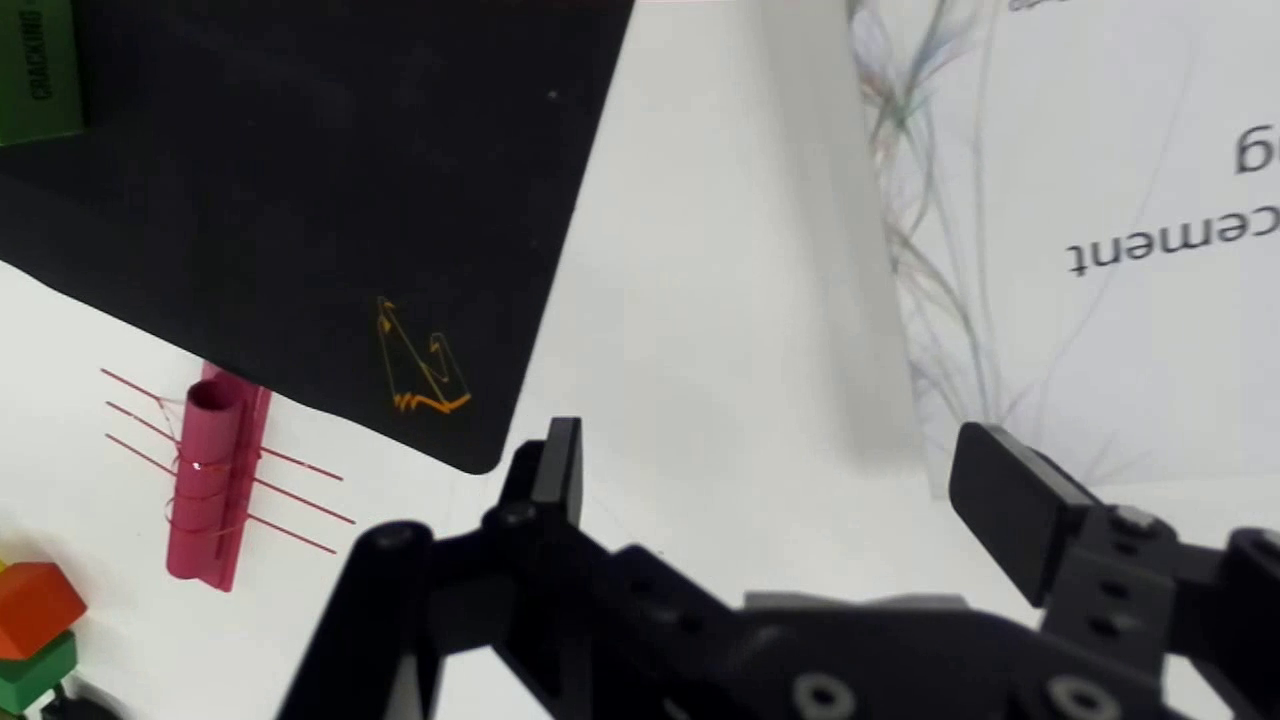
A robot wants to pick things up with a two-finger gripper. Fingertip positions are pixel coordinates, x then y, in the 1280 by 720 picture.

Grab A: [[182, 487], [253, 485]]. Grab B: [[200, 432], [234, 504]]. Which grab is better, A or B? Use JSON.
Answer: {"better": "A", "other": "too_narrow"}

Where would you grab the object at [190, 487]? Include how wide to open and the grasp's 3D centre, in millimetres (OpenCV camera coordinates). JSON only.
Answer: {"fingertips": [[168, 450], [262, 524]], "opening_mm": 71, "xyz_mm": [-254, 79, 420]}

